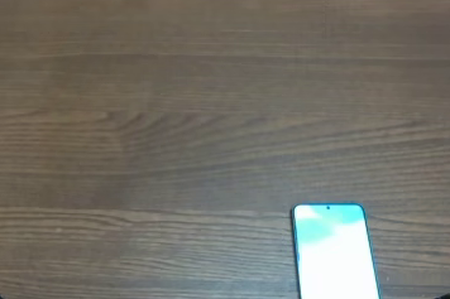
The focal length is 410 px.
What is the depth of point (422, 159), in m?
0.461
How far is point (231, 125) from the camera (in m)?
0.475
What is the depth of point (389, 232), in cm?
42.3
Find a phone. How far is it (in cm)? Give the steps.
Pixel: (340, 295)
Edges: (299, 291), (377, 282)
Apparent size = sqrt((377 - 299)^2 + (291 - 282)^2) = 79 px
Real size: about 7.6 cm
Distance from the camera = focal length * real size / apparent size = 410 * 7.6 / 79 = 39.4 cm
